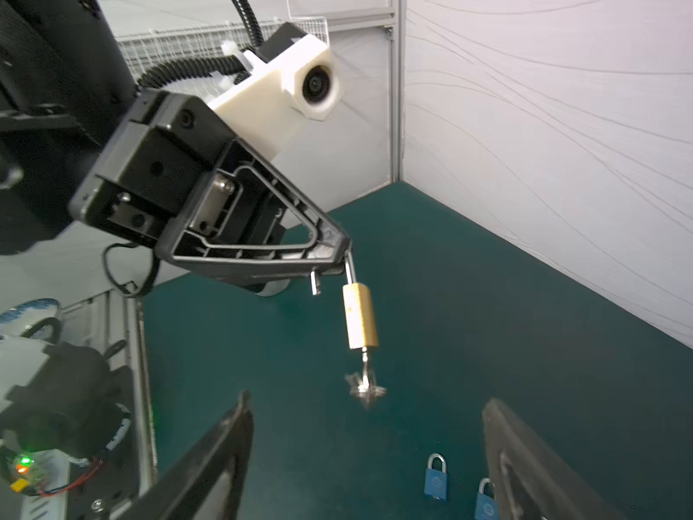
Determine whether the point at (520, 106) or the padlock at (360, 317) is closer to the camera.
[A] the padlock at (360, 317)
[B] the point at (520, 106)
[A] the padlock at (360, 317)
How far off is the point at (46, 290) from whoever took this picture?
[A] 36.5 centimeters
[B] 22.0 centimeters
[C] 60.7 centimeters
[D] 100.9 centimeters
[C] 60.7 centimeters
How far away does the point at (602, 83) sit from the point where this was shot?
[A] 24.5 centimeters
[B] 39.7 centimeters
[B] 39.7 centimeters
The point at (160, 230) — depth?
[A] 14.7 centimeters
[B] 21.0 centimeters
[A] 14.7 centimeters
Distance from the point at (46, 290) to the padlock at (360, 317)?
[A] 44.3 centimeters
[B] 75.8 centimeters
[B] 75.8 centimeters
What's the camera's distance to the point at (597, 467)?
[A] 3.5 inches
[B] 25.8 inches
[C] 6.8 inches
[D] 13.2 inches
[D] 13.2 inches
